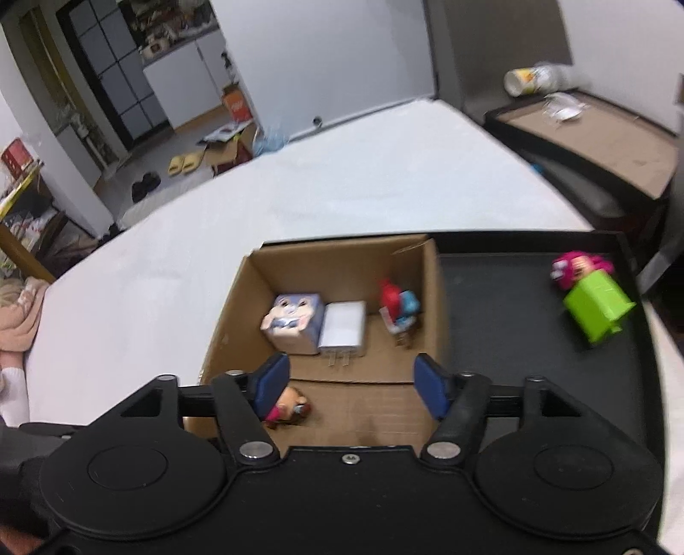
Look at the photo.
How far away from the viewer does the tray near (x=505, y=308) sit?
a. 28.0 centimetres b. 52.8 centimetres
a

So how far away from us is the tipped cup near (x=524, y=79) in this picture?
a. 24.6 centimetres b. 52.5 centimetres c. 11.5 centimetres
b

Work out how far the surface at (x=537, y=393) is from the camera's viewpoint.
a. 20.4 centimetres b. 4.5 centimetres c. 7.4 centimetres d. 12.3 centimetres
c

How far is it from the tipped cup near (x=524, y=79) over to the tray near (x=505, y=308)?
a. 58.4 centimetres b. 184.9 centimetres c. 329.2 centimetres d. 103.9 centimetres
a

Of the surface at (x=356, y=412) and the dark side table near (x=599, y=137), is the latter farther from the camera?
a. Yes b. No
a

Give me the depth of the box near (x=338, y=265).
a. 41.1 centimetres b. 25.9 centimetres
b

